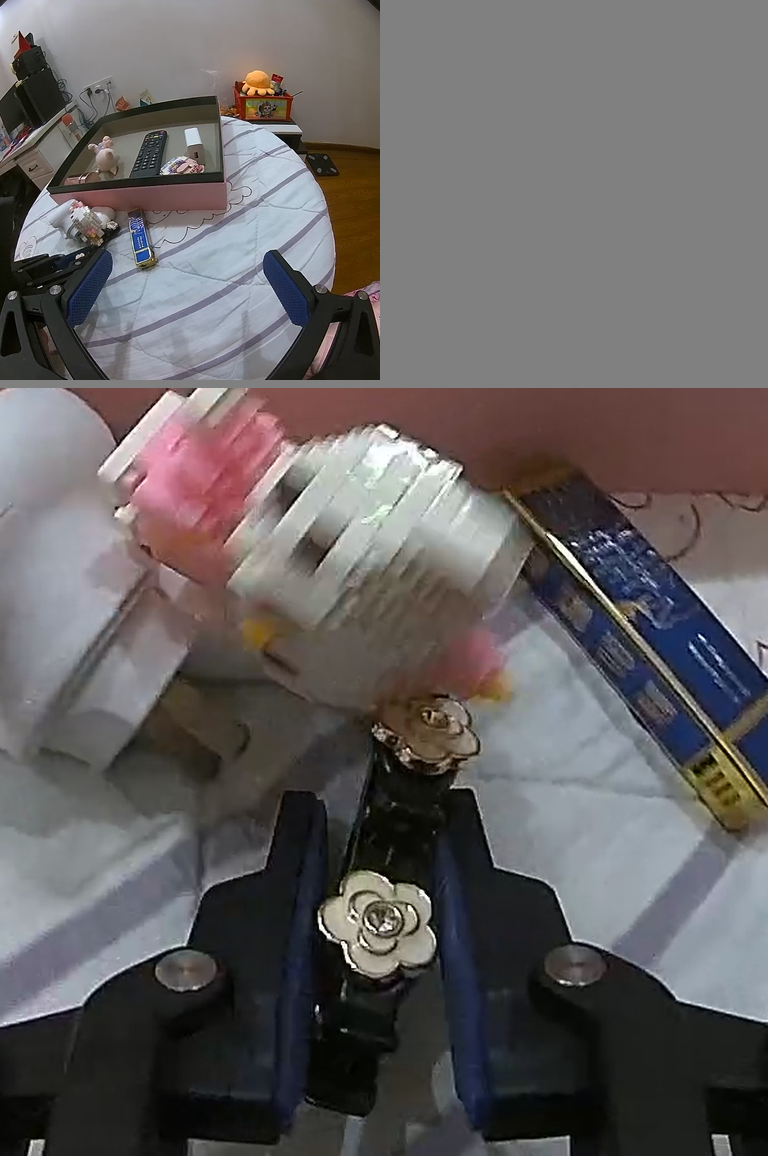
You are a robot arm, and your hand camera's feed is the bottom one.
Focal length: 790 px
Between the black flower hair clip located at [382, 924] and the pink box located at [338, 397], the lens is nearest to the black flower hair clip.
Of the two, the spot at [702, 428] and the spot at [104, 1030], the farther is the spot at [702, 428].
The spot at [738, 499] and the spot at [211, 636] differ in depth, and the closer of them is the spot at [211, 636].
The z-distance from the camera to the spot at [446, 1058] is 5 inches.
